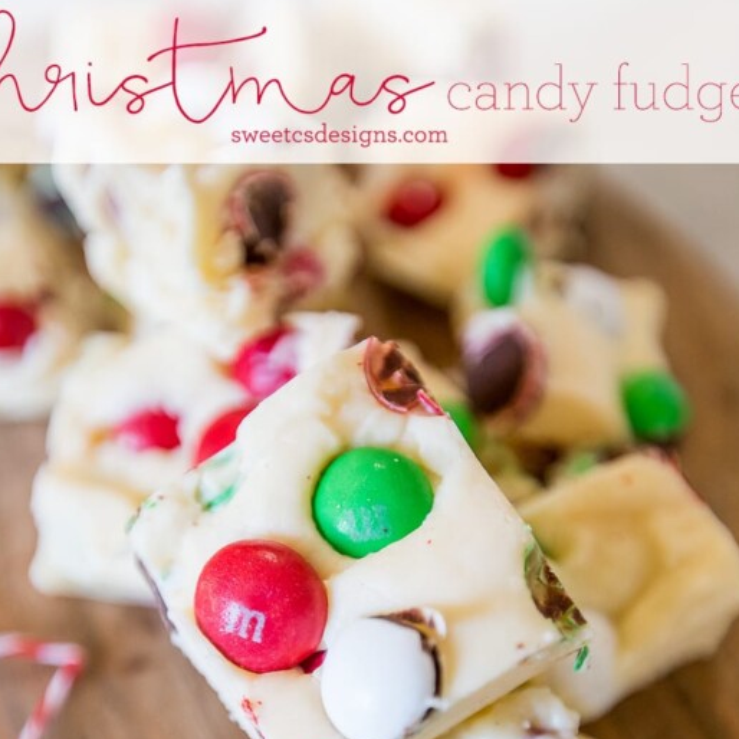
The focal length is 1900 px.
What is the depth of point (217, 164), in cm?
22.6
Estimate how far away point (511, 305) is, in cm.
25.2
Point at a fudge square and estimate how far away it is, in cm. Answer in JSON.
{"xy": [351, 575], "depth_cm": 19.4}
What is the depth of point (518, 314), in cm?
24.7
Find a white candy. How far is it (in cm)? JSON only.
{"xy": [377, 682], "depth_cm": 18.6}
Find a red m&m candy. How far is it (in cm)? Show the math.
Pixel: (260, 606)
Opposite edges: (210, 558), (312, 653)
Size in pixels = sqrt((312 - 210)^2 + (653 - 558)^2) = 139 px
Real size: about 1.4 cm
Distance from the camera = focal length * real size / size in pixels = 1900 * 1.4 / 139 = 19.1 cm
